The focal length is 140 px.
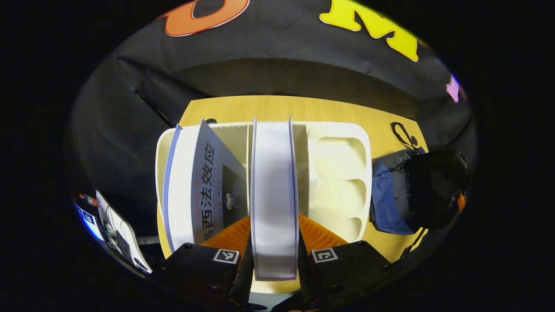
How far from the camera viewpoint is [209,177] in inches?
4.90

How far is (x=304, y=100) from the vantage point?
44.2 centimetres

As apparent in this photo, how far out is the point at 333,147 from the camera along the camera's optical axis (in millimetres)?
179

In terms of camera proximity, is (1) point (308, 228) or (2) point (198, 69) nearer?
(1) point (308, 228)

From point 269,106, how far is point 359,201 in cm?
39.7

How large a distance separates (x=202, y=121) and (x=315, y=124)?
0.441 feet

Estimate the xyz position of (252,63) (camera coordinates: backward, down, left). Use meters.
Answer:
(-0.301, -0.304, 0.068)

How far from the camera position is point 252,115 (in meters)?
0.408

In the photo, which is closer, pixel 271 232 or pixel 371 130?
pixel 271 232

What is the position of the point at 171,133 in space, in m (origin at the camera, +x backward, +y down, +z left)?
(-0.166, -0.043, 0.164)

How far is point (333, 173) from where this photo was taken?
0.168m

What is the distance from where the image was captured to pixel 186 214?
0.082m

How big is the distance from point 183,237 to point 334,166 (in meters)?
0.191

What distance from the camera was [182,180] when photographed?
0.093 metres

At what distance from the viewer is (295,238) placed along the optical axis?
97 millimetres

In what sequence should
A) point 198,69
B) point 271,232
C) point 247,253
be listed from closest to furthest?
point 247,253 → point 271,232 → point 198,69

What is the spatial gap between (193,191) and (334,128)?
0.602 feet

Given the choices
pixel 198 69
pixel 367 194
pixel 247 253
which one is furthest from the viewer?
pixel 198 69

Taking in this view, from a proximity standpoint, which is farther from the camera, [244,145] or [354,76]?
[354,76]

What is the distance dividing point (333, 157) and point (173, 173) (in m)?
0.186

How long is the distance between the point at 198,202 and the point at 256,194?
2.03 inches

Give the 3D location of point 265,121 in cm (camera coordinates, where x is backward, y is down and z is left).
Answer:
(-40.2, -12.5, 3.3)

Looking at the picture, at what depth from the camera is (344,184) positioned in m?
0.171
